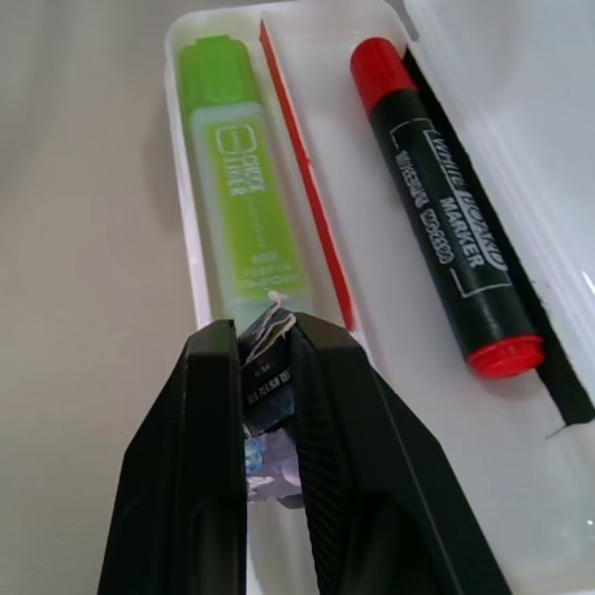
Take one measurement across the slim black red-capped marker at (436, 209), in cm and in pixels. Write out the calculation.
Real size ≈ 1.7 cm
Edges: (410, 222), (471, 194)
Size in the image = √((471 − 410)² + (222 − 194)²) = 67 px
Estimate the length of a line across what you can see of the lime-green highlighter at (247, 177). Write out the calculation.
Real size ≈ 2.3 cm
Edges: (201, 189), (277, 170)
Size in the image = √((277 − 201)² + (189 − 170)²) = 78 px
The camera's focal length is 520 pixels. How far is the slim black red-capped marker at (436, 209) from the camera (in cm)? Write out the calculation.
Depth = focal length × real size ÷ size in the image = 520 × 1.7 ÷ 67 = 13.2 cm
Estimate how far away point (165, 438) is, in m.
0.067
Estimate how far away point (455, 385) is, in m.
0.130
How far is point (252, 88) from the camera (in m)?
0.165
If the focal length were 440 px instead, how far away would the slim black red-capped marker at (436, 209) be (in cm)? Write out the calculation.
Depth = focal length × real size ÷ size in the image = 440 × 1.7 ÷ 67 = 11.2 cm
